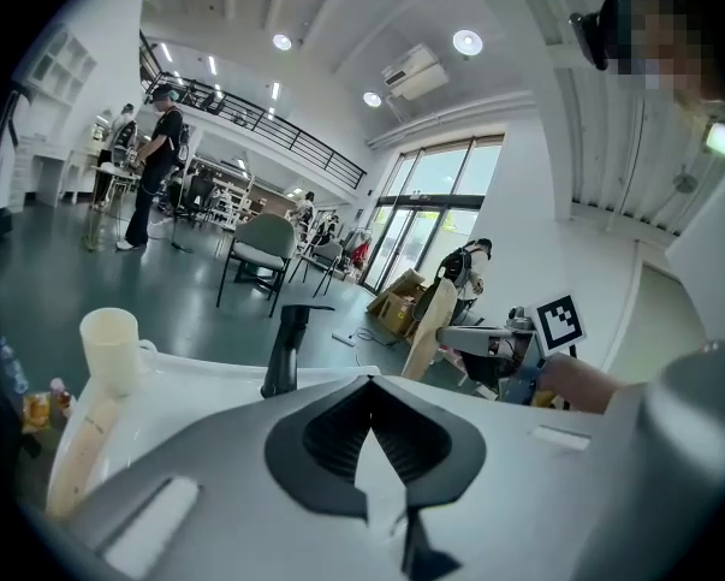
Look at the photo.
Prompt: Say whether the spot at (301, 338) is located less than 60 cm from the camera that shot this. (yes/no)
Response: Yes

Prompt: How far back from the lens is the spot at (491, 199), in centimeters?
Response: Maybe 232.6 cm.

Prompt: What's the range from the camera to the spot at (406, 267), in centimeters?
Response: Depth: 390.8 cm.

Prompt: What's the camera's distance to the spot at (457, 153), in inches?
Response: Maybe 132.3 in.

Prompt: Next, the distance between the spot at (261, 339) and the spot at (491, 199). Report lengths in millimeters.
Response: Best guess: 3483 mm.

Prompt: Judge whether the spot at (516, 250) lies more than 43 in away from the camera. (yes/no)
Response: Yes

